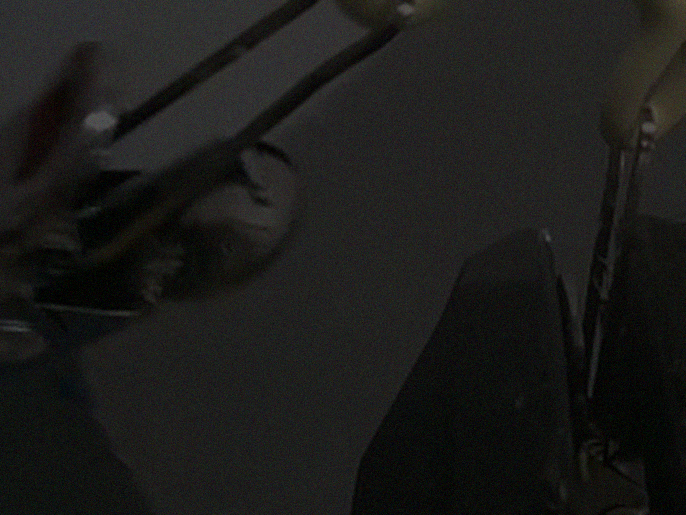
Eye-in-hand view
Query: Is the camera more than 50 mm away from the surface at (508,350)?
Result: Yes.
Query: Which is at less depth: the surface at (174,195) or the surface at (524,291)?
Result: The surface at (524,291).
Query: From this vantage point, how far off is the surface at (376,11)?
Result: 101 mm.
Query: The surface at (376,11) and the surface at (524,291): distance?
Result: 34 mm.
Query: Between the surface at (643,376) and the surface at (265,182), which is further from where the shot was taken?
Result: The surface at (265,182).
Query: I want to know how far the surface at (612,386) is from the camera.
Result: 89 mm.
